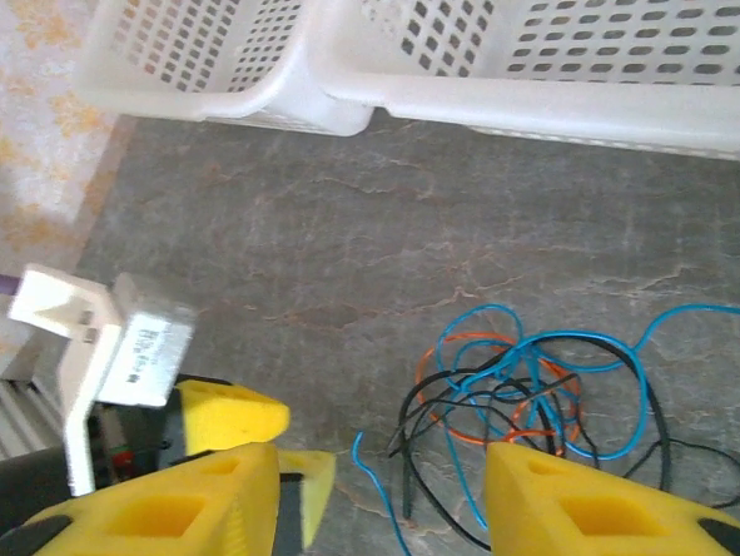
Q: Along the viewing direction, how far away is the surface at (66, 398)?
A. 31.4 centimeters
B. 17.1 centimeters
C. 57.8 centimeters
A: B
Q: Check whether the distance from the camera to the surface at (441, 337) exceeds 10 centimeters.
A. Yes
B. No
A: A
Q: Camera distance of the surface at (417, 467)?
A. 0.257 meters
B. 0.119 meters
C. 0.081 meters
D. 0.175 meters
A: A
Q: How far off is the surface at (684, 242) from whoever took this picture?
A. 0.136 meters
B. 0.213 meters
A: B
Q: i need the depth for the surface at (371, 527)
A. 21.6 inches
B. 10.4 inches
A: B
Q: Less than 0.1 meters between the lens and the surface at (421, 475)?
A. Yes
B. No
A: B
